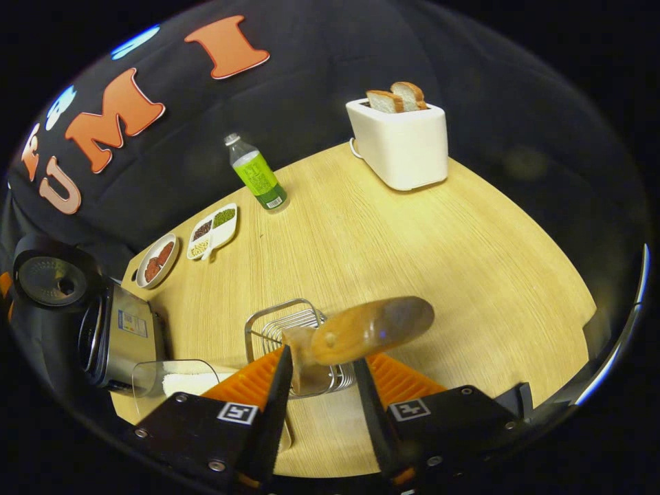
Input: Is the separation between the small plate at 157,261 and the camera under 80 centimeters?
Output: yes
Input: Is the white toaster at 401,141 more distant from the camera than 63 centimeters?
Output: no
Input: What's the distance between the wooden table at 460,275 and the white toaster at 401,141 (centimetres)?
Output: 22.6
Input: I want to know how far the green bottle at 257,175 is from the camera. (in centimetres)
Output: 37.0
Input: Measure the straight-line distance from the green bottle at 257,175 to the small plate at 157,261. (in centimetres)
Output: 44.8
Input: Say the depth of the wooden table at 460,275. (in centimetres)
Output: 24.3
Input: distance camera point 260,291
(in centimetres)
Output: 32.9
